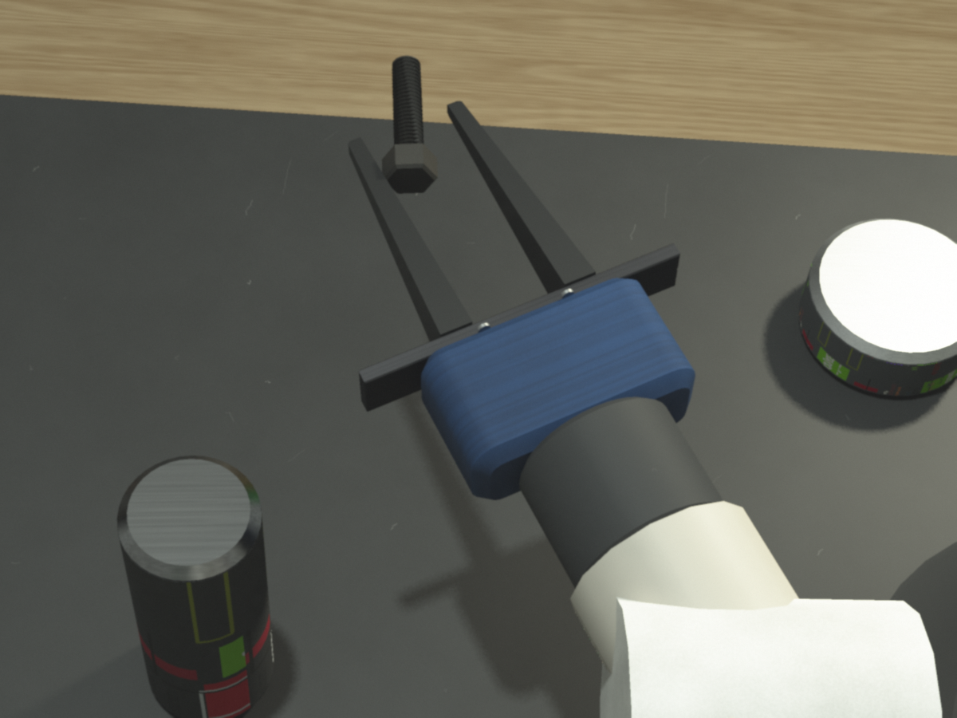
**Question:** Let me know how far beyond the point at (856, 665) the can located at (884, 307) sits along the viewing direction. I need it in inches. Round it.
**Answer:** Close to 12 inches.

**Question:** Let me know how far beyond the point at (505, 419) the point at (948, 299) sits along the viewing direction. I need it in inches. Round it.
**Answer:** Close to 9 inches.

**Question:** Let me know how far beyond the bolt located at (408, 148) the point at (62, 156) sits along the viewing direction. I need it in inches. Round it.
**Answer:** Close to 9 inches.

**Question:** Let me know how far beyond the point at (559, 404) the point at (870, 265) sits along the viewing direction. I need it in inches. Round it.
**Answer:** Close to 9 inches.

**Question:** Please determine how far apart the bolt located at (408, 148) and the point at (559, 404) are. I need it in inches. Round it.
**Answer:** 5 inches

